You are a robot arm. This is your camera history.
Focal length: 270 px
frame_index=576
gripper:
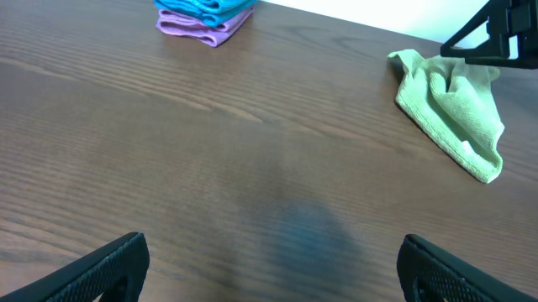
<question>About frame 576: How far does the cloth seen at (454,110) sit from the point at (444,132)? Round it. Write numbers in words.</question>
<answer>three centimetres</answer>
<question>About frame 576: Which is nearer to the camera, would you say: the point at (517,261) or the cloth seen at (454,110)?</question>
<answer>the point at (517,261)</answer>
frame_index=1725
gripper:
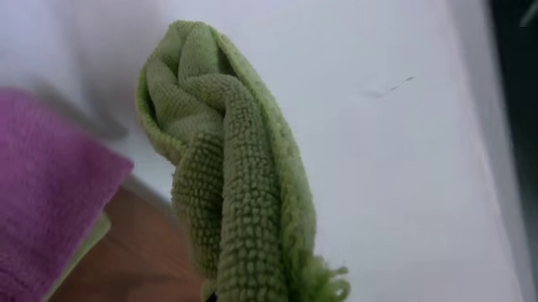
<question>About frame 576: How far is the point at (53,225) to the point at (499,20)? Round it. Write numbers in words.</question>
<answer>forty-seven centimetres</answer>
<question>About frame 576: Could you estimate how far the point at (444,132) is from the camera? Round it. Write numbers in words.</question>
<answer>thirty-four centimetres</answer>
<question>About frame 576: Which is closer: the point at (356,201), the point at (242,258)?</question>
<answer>the point at (242,258)</answer>
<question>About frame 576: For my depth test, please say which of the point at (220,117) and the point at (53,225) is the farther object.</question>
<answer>the point at (220,117)</answer>
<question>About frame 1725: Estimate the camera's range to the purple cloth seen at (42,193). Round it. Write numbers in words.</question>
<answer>twenty-one centimetres</answer>
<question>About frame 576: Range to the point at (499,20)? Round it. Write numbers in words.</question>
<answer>thirty centimetres</answer>
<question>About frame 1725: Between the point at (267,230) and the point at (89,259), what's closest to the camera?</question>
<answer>the point at (267,230)</answer>
